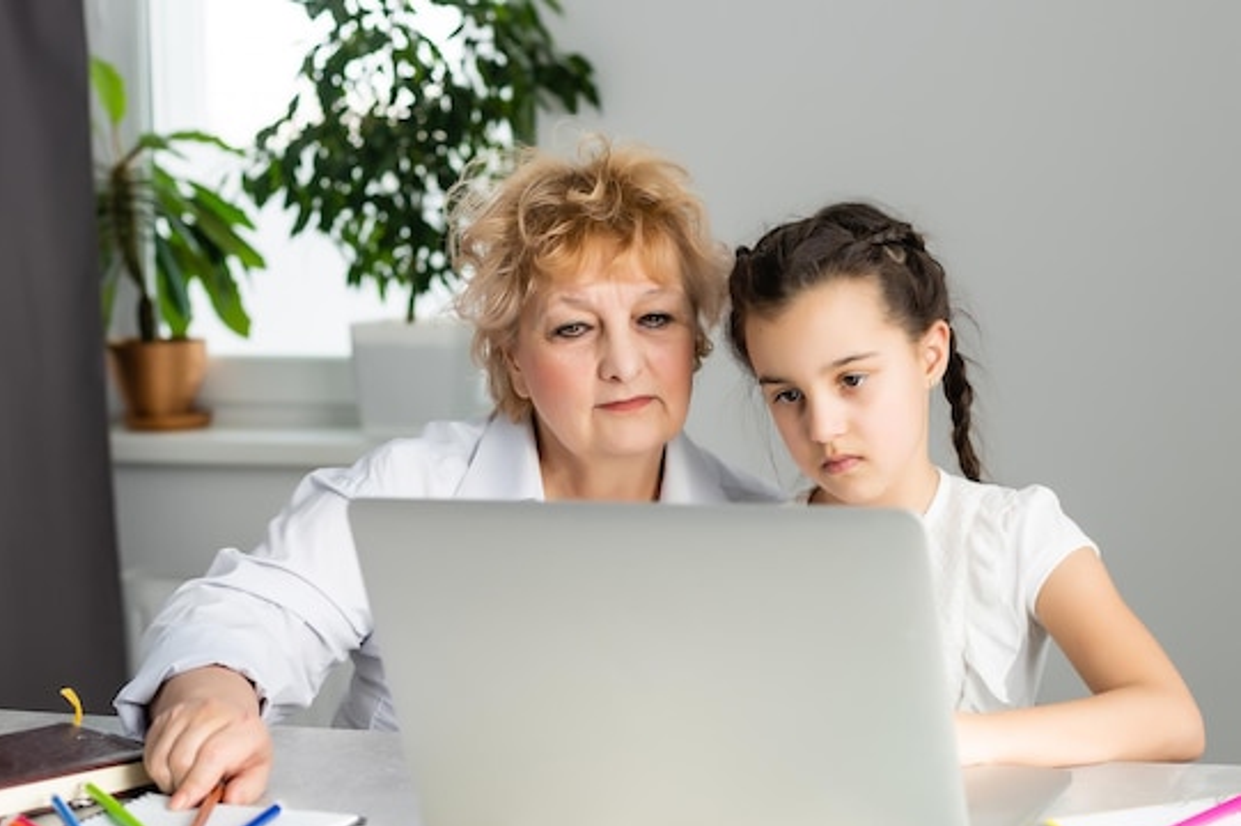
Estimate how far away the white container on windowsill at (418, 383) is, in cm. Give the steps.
Opposite edges: (353, 377), (482, 377)
True span ≈ 20.0 cm
Span in pixels = 482 - 353 = 129 px
Focal length ≈ 2000 px
Depth = focal length * true span / span in pixels = 2000 * 20.0 / 129 = 310.1 cm
